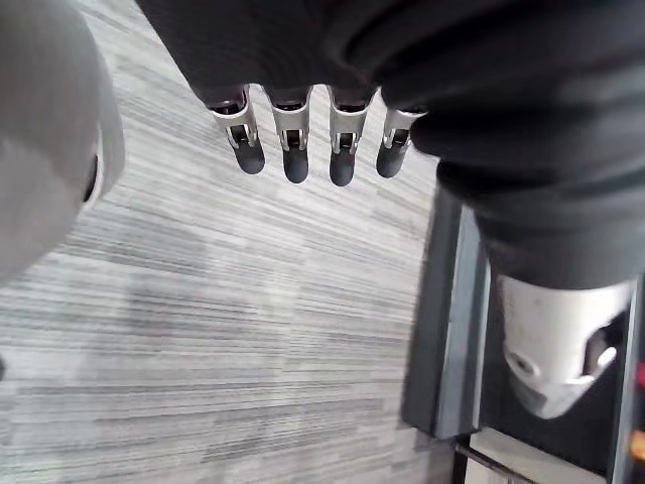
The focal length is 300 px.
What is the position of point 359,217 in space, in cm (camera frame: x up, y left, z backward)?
(9.4, -7.7, -85.2)

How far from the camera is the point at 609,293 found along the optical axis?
7.7 centimetres

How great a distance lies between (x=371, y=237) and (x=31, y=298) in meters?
0.711

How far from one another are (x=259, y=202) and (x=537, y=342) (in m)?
0.638

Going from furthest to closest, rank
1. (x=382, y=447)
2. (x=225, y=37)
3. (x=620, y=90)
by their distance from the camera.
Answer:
(x=382, y=447), (x=225, y=37), (x=620, y=90)

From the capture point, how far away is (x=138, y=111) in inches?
21.44

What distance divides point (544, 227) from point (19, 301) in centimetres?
64.9

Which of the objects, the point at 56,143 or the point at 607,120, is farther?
the point at 56,143

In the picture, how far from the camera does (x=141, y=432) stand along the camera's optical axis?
0.543 meters

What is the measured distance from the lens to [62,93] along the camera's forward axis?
0.574 ft

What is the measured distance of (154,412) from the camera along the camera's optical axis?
0.555m

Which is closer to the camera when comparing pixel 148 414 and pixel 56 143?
pixel 56 143

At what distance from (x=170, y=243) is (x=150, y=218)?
0.182 ft

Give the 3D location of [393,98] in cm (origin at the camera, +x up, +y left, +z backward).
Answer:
(3.7, -1.5, -7.4)

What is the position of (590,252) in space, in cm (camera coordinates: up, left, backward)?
(0.0, -5.9, -7.0)

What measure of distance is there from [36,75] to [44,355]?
1.631 feet

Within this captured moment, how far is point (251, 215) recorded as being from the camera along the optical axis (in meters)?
0.668

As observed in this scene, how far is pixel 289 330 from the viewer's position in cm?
71.8

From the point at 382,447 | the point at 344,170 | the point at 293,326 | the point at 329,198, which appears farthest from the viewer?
the point at 382,447

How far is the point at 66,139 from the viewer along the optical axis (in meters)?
0.184

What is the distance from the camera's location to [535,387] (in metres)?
0.124

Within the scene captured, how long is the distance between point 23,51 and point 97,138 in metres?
0.073

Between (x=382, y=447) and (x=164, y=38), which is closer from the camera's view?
(x=164, y=38)
